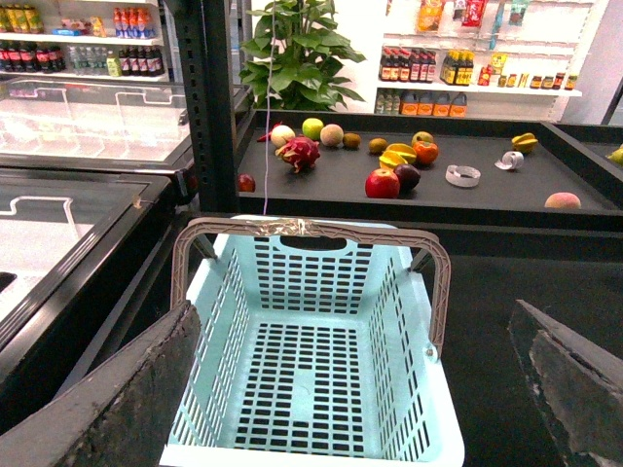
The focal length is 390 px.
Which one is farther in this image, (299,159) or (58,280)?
(299,159)

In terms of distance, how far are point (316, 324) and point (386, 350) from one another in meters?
0.185

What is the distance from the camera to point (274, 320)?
719 mm

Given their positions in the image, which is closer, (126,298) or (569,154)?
(126,298)

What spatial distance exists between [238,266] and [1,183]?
24.61 inches

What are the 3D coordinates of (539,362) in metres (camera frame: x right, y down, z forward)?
(0.051, 0.028, 0.086)

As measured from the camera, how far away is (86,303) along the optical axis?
1.836 ft

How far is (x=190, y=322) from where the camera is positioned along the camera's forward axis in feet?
0.315

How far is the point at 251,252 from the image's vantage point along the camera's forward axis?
2.169ft

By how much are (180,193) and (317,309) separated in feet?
1.416

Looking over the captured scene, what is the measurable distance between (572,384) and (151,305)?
2.332ft

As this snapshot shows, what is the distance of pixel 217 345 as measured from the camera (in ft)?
1.731

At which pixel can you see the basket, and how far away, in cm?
(311, 361), 64.4 cm

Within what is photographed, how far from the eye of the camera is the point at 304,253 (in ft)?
2.195

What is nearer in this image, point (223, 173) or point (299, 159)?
point (223, 173)

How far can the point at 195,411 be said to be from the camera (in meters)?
0.444

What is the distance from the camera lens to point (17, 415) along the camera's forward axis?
0.435 meters

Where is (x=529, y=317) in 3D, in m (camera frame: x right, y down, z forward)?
(0.051, 0.019, 0.091)
